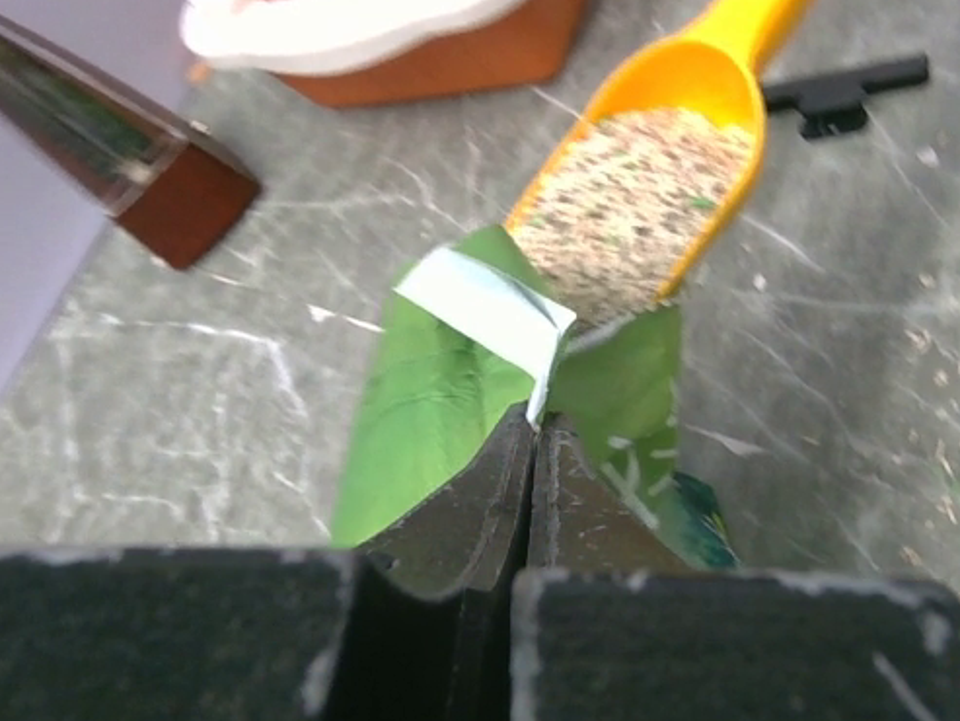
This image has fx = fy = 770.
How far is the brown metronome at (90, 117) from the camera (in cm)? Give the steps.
Physical size ≈ 7.2 cm
Opposite edges: (53, 161), (120, 82)
Size in the image = sqrt((120 - 53)^2 + (161 - 82)^2) = 104 px
Depth = focal length * physical size / size in the image = 770 * 7.2 / 104 = 53.3 cm
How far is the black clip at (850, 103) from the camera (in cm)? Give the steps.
Physical size ≈ 3.4 cm
Opposite edges: (844, 71), (855, 130)
Size in the image = sqrt((855 - 844)^2 + (130 - 71)^2) = 60 px
Depth = focal length * physical size / size in the image = 770 * 3.4 / 60 = 43.6 cm
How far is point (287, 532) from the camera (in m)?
0.453
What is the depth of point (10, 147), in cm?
61.6
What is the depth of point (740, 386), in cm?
37.9
